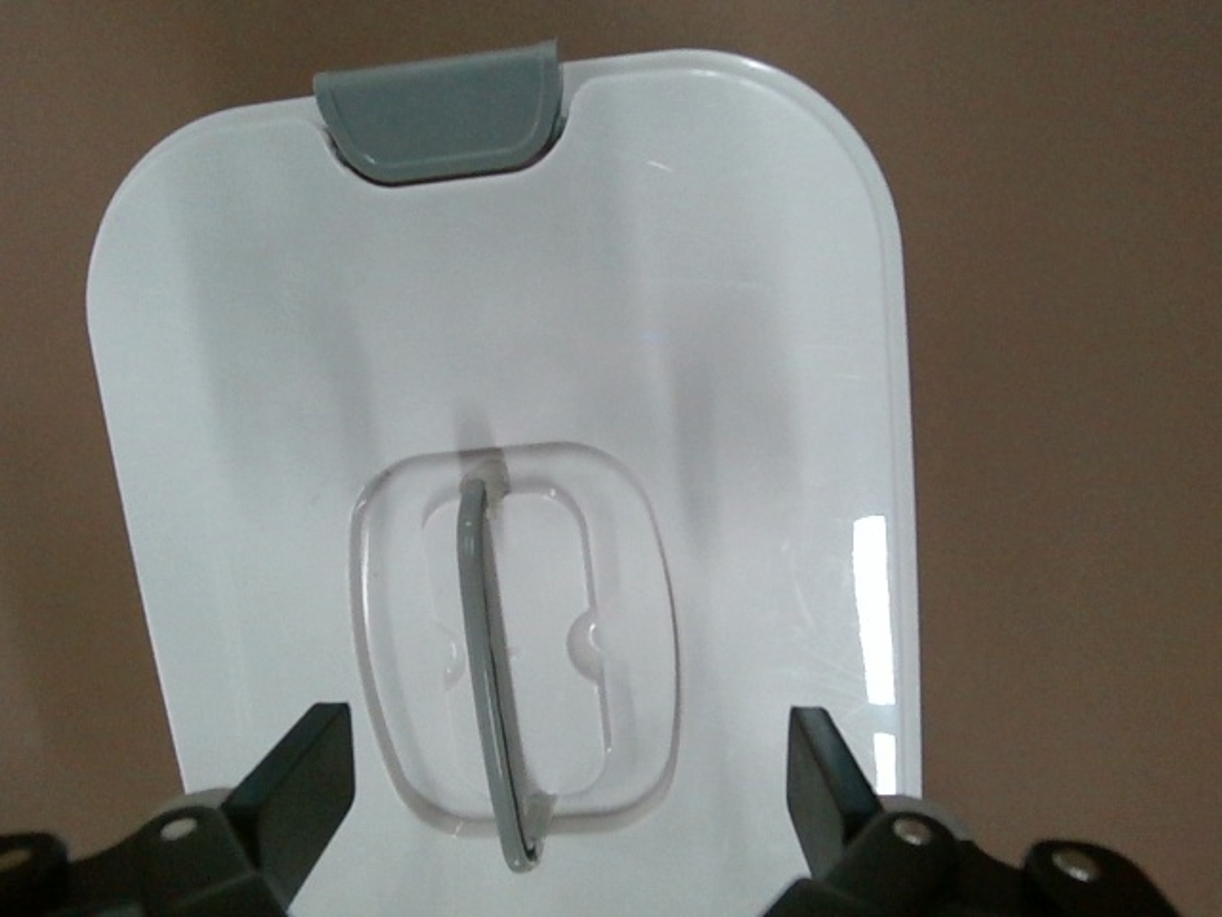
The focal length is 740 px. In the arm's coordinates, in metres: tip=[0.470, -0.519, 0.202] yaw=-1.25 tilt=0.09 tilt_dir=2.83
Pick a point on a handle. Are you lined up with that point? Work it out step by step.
Handle: pixel (487, 669)
Spot straight below the gripper: (593, 642)
Error right in the picture ≈ -0.031 m
Error up in the picture ≈ -0.004 m
Picture right, in the arm's axes = (cos(yaw), sin(yaw)) = (cos(-1.25), sin(-1.25)) = (0.315, -0.949)
Picture up, in the arm's axes = (-sin(yaw), cos(yaw)) = (0.949, 0.315)
Move = error right × picture right + error up × picture up = -0.031 × (0.315, -0.949) + (-0.004) × (0.949, 0.315) = (-0.014, 0.028) m
Target = tip + move = (0.470, -0.519) + (-0.014, 0.028) = (0.456, -0.491) m
Length of the move = √((-0.014)² + 0.028²) = 0.031 m
Lined up (within 0.02 m)? 0.031 ≥ 0.02, so no
